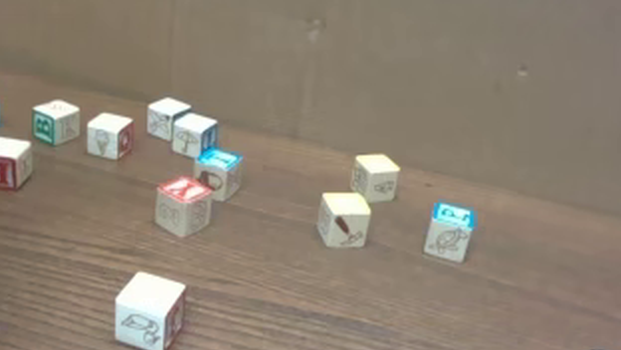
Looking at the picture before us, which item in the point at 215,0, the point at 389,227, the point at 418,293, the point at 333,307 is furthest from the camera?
the point at 215,0

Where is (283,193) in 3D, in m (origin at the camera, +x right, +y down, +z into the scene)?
(-0.024, 0.016, 0.550)

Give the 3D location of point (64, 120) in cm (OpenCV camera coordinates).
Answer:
(-22.0, -4.9, 56.0)

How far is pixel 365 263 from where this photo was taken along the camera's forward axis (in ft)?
1.56

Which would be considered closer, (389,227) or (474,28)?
(389,227)

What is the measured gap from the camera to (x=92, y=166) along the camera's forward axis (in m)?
0.54

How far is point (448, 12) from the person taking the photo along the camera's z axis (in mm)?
575

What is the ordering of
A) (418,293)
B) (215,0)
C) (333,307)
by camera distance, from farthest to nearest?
(215,0)
(418,293)
(333,307)

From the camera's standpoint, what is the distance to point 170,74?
2.210ft

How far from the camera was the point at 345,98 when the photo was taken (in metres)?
0.63

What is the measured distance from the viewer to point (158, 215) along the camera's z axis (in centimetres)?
47.3

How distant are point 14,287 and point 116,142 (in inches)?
7.45

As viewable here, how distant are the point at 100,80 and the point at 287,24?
235 mm

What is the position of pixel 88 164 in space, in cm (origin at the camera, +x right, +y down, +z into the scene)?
(-19.2, -1.0, 54.5)

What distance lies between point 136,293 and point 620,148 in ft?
1.45

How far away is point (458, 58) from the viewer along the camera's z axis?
0.59 meters

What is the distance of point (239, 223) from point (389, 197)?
0.14 metres

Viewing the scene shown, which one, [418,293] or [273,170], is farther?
[273,170]

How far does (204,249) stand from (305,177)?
0.501 ft

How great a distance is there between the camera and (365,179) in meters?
0.55

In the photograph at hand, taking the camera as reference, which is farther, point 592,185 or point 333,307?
point 592,185

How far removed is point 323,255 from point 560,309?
16.6 centimetres

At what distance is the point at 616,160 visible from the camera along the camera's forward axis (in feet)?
1.94
